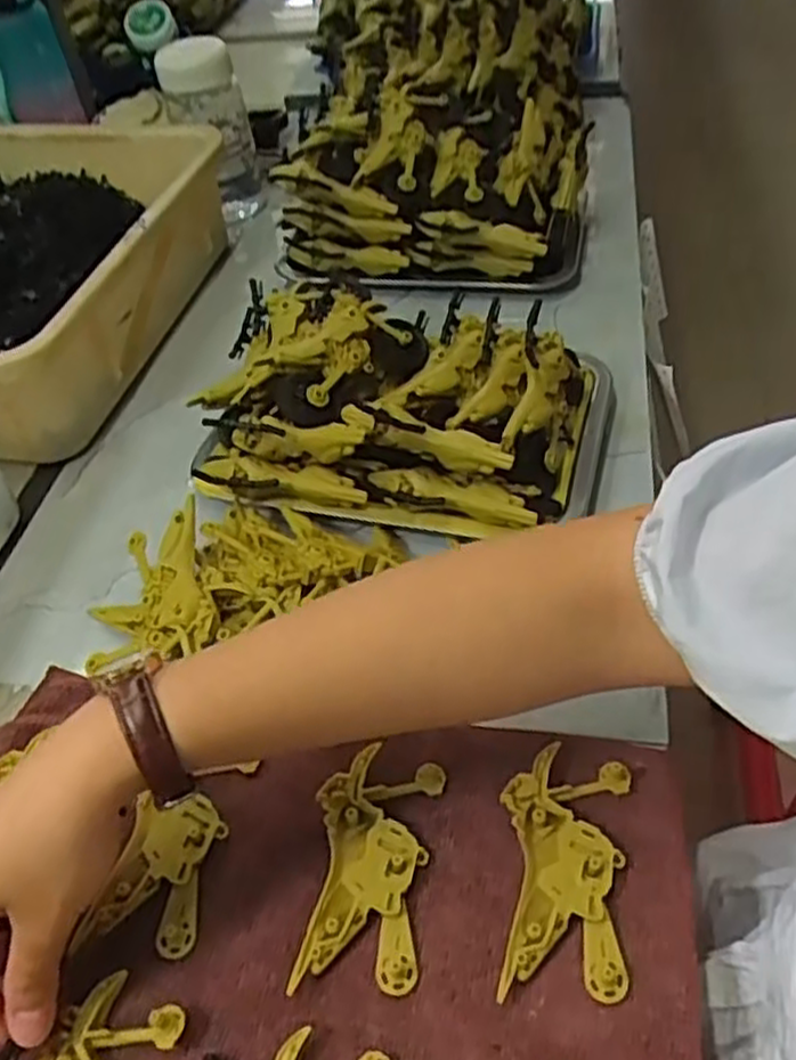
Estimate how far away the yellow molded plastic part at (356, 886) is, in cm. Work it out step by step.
Edge pixels: (422, 765), (389, 996)
Real span ≈ 10.1 cm
Apparent span = √((422 − 389)² + (996 − 765)²) = 233 px
Focal length ≈ 840 px
Distance from the camera = focal length × real span / apparent span = 840 × 10.1 / 233 = 36.4 cm
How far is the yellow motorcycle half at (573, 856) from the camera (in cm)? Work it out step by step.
Edge pixels: (606, 762), (601, 1004)
Real span ≈ 10.2 cm
Apparent span = √((606 − 601)² + (1004 − 762)²) = 242 px
Distance from the camera = focal length × real span / apparent span = 840 × 10.2 / 242 = 35.4 cm
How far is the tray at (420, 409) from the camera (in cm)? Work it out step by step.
Edge pixels: (192, 399), (582, 443)
Real span ≈ 24.8 cm
Apparent span = √((582 − 192)² + (443 − 399)²) = 392 px
Distance from the camera = focal length × real span / apparent span = 840 × 24.8 / 392 = 53.1 cm
